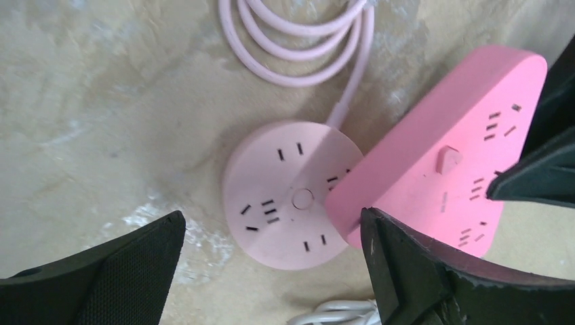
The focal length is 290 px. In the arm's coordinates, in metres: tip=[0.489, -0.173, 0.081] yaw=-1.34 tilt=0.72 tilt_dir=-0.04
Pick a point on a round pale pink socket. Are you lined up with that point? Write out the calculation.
Round pale pink socket: at (285, 196)
Spot straight below the gripper: (266, 195)
Offset right in the picture: about 0.012 m
Offset up in the picture: about -0.001 m
Picture right, in the arm's axes = (cos(yaw), sin(yaw)) = (cos(-1.34), sin(-1.34)) = (0.229, -0.973)
Picture up, in the arm's axes = (-sin(yaw), cos(yaw)) = (0.973, 0.229)
Move = offset right * picture right + offset up * picture up = 0.012 * (0.229, -0.973) + (-0.001) * (0.973, 0.229) = (0.002, -0.012) m
Goal = tip + move = (0.489, -0.173) + (0.002, -0.012) = (0.491, -0.185) m
Length of the move = sqrt(0.002^2 + (-0.012)^2) = 0.012 m
Lined up (within 0.02 m)? 0.012 < 0.02, so yes
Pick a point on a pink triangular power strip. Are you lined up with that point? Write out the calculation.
Pink triangular power strip: at (441, 176)
Spot straight below the gripper: (266, 195)
Offset right in the picture: about 0.088 m
Offset up in the picture: about 0.017 m
Picture right, in the arm's axes = (cos(yaw), sin(yaw)) = (cos(-1.34), sin(-1.34)) = (0.229, -0.973)
Picture up, in the arm's axes = (-sin(yaw), cos(yaw)) = (0.973, 0.229)
Move = offset right * picture right + offset up * picture up = 0.088 * (0.229, -0.973) + 0.017 * (0.973, 0.229) = (0.037, -0.082) m
Goal = tip + move = (0.489, -0.173) + (0.037, -0.082) = (0.526, -0.255) m
Length of the move = sqrt(0.037^2 + (-0.082)^2) = 0.090 m
Lined up (within 0.02 m)? 0.090 >= 0.02, so no
